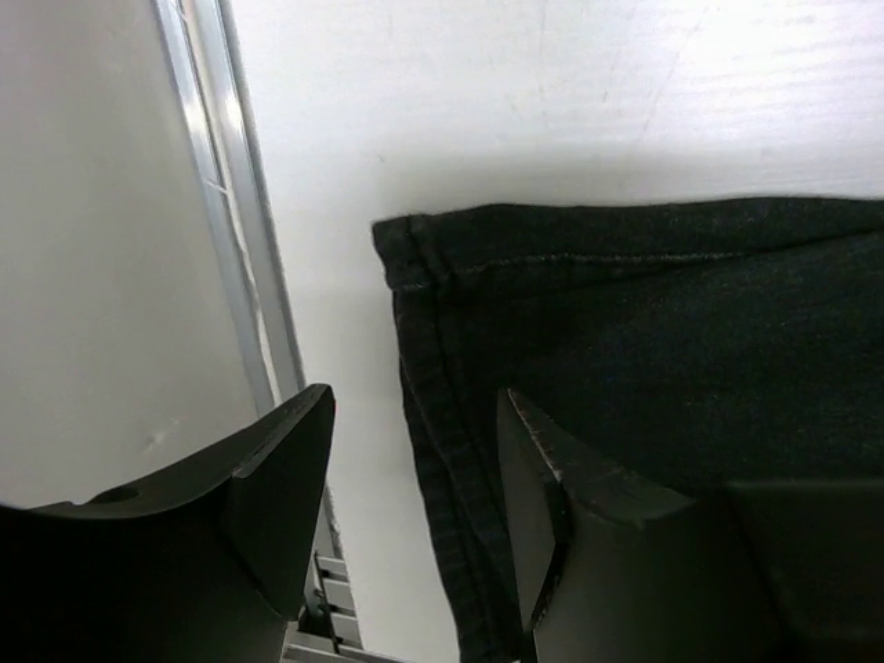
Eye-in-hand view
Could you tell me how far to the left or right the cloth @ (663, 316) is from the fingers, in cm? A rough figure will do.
8 cm right.
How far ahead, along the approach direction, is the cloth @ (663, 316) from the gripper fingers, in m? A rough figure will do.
0.03 m.
